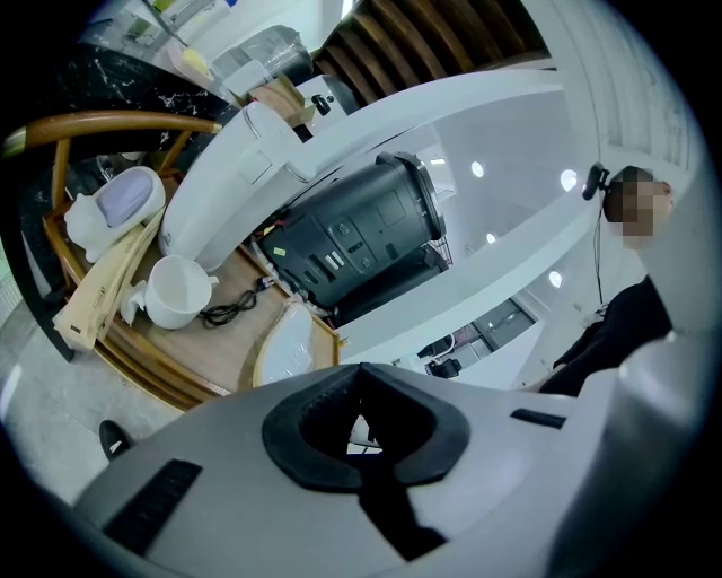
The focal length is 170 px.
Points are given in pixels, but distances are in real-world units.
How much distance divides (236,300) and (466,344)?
6.643 m

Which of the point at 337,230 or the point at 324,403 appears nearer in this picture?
the point at 324,403

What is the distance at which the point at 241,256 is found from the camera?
13.90 inches

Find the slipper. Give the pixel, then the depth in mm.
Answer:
[287, 346], 349 mm

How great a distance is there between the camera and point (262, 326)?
0.327 m

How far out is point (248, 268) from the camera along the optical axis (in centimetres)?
35.9

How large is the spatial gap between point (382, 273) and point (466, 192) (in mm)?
4700

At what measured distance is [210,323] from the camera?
0.223 meters

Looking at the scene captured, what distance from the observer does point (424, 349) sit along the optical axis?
131.0 cm

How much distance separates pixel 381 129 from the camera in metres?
0.523

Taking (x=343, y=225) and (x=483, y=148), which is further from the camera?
(x=483, y=148)

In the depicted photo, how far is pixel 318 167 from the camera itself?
2.032 ft

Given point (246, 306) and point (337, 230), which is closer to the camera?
point (246, 306)

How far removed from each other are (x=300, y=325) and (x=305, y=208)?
2.091 feet

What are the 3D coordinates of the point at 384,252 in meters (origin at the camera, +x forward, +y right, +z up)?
(0.930, 0.134, 0.181)

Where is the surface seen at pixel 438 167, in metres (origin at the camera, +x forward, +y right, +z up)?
(3.745, 2.068, 3.099)

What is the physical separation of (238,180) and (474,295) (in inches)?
35.26

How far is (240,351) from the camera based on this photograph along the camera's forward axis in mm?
255
